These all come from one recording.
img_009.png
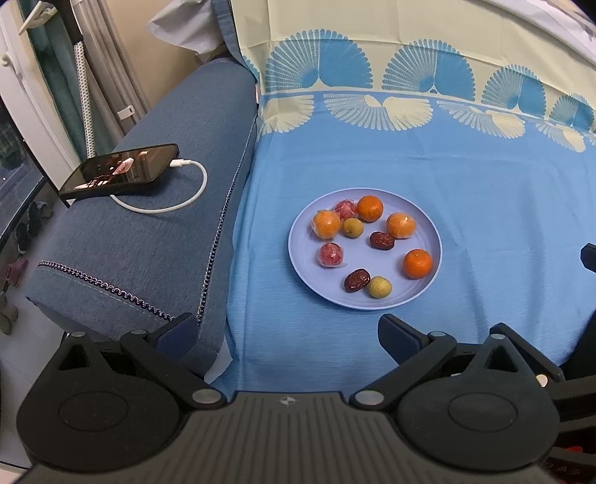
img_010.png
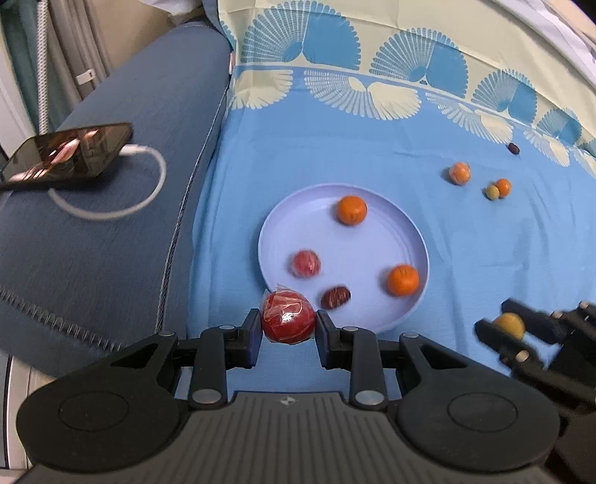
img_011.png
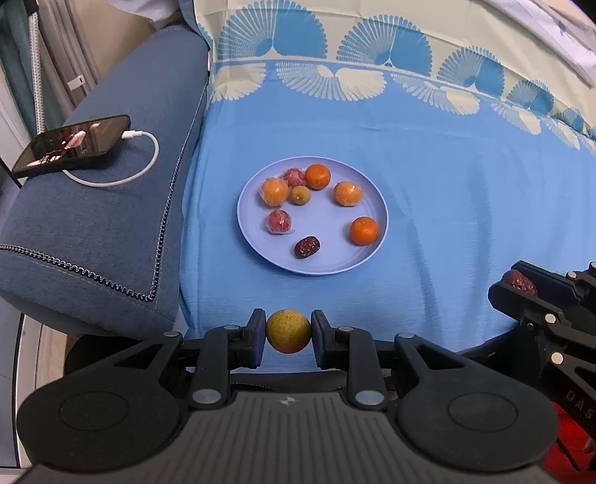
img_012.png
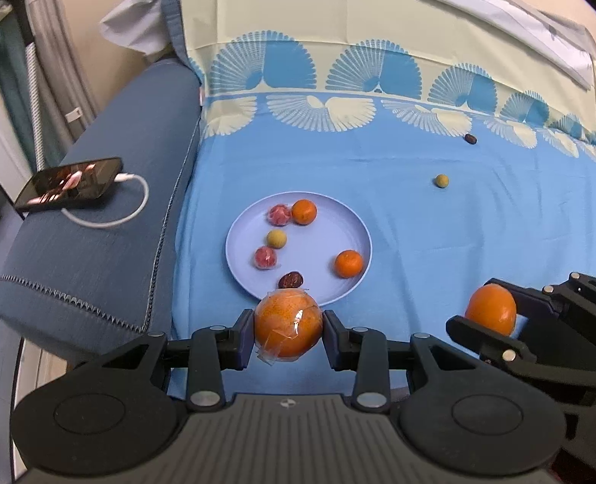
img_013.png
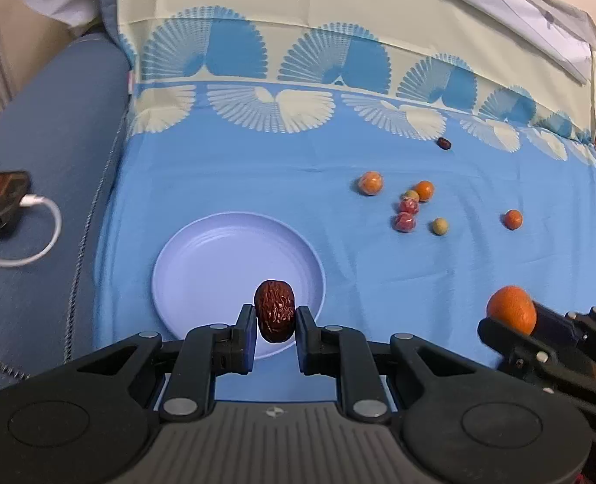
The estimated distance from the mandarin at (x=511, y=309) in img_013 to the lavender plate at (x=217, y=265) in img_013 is thirty-two centimetres.
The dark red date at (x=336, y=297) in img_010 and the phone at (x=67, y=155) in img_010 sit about thirty centimetres from each other.
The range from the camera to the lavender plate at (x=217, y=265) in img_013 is thirty-nine centimetres.
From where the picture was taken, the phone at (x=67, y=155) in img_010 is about eighteen centimetres away.
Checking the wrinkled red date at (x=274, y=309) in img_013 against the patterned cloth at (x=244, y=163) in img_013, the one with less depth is the wrinkled red date.
